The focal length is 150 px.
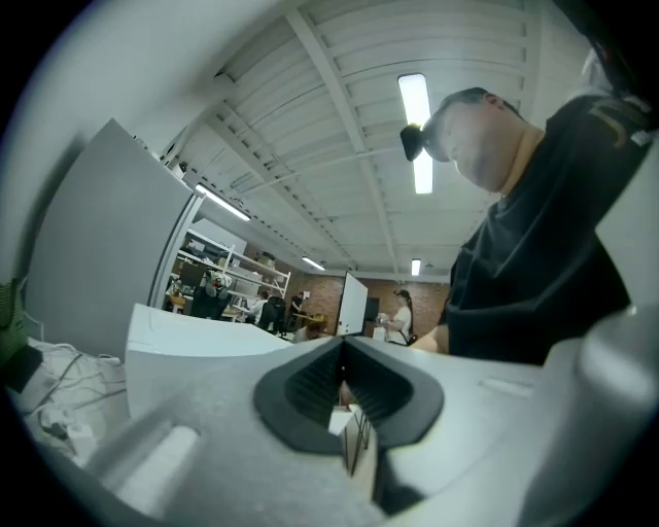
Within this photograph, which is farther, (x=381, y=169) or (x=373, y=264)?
(x=373, y=264)

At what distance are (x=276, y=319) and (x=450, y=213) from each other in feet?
11.445

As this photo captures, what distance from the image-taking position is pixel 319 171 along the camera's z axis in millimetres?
1927

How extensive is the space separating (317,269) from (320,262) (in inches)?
15.01

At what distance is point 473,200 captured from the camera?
66.54 inches

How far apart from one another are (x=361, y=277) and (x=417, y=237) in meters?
2.143

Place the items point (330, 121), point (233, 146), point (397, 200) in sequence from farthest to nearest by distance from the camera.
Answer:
1. point (397, 200)
2. point (233, 146)
3. point (330, 121)

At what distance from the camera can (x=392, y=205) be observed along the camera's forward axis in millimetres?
2297

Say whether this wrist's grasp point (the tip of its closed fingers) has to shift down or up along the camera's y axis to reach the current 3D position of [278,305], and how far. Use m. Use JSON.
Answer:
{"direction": "down", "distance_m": 0.766}

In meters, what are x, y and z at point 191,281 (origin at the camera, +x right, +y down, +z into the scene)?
(-2.183, 0.299, 1.876)

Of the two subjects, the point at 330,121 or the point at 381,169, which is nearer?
the point at 330,121

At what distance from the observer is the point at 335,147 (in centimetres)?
155.5

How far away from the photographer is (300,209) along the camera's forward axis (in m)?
2.700

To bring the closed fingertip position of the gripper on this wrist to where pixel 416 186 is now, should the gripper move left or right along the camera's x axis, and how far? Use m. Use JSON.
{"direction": "right", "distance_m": 0.817}

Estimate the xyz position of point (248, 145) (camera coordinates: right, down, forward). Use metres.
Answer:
(-1.122, -1.526, 1.611)

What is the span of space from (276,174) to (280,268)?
3.144 m

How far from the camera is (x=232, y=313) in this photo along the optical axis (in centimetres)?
197.3

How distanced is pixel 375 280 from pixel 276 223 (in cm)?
320.0

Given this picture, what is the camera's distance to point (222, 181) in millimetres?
2340

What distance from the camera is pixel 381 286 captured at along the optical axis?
4501 millimetres

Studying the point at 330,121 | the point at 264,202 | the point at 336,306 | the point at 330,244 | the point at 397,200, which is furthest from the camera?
the point at 336,306

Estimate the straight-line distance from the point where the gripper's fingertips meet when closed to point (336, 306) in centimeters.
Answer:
444.3

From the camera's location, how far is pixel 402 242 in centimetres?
331.0

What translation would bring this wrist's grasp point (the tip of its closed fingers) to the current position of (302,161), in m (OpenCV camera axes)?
(-0.428, -1.374, 1.700)

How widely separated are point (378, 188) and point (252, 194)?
222.4 cm

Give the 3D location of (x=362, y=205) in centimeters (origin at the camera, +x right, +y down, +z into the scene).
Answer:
(46.7, -92.9, 244.9)

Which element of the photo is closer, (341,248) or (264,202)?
(264,202)
